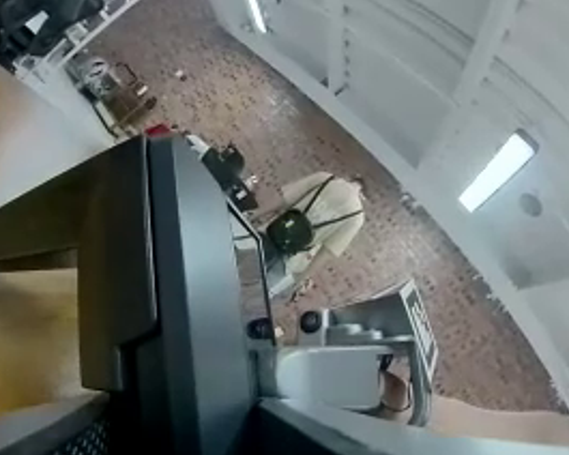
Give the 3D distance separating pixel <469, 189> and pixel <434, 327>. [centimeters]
143 centimetres

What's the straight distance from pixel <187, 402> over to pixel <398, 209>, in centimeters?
379 centimetres

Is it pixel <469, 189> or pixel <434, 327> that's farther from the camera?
Pixel <434, 327>

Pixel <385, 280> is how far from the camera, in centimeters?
346 centimetres

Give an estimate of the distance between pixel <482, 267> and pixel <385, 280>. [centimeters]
105 centimetres

